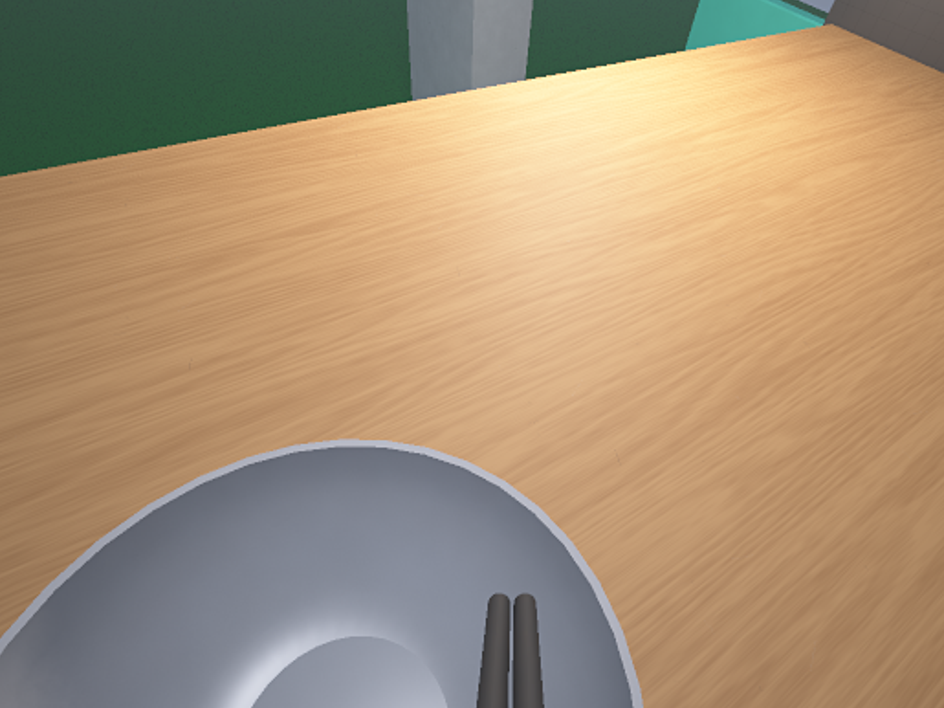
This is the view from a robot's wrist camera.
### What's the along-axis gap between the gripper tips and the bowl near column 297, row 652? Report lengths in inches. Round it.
3 inches

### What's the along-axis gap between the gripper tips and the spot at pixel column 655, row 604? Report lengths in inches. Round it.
4 inches

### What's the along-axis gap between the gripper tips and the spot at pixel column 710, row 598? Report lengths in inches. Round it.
4 inches

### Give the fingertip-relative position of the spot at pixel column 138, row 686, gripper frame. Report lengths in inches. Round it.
Left 5 inches, down 2 inches, forward 2 inches

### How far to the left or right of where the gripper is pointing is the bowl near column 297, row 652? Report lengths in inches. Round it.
Left 3 inches

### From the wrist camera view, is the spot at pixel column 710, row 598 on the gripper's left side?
No

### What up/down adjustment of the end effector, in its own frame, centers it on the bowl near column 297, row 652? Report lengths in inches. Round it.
Down 2 inches

